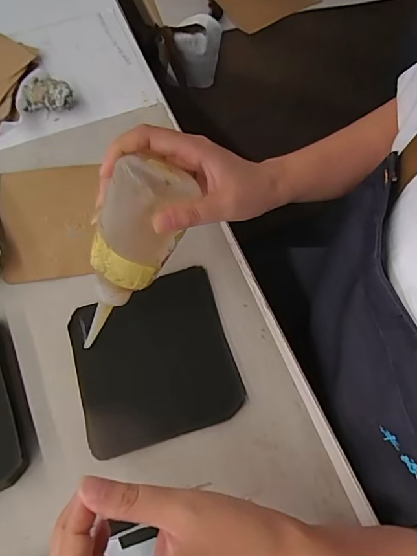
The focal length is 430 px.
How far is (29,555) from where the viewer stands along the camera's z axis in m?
0.33

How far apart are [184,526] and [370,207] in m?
0.25

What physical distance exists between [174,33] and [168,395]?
46.2cm

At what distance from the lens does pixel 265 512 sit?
269mm

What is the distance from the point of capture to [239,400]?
0.37m

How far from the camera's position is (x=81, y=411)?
371 millimetres

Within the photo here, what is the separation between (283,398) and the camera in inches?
14.63

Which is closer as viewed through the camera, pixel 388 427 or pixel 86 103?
pixel 388 427

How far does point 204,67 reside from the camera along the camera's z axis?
61.4 cm

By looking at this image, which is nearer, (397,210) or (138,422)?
(397,210)

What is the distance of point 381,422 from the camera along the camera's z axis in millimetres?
300

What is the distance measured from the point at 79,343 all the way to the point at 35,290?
0.07m

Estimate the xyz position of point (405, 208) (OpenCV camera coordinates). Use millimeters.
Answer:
(132, -48, 282)

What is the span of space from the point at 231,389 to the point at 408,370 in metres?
0.15

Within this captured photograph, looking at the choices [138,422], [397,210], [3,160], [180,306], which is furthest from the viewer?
[3,160]

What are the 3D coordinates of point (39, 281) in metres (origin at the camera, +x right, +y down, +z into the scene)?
(-0.160, 0.001, 0.418)

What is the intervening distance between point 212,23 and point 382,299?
0.46 metres

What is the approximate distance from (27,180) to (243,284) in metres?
0.25

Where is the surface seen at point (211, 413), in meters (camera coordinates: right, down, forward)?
(0.003, 0.113, 0.368)

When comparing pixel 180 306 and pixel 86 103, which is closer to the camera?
pixel 180 306

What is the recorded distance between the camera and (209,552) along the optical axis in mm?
240

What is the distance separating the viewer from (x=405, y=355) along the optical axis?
0.877ft

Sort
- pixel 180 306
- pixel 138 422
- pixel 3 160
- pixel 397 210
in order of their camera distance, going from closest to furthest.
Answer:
1. pixel 397 210
2. pixel 138 422
3. pixel 180 306
4. pixel 3 160
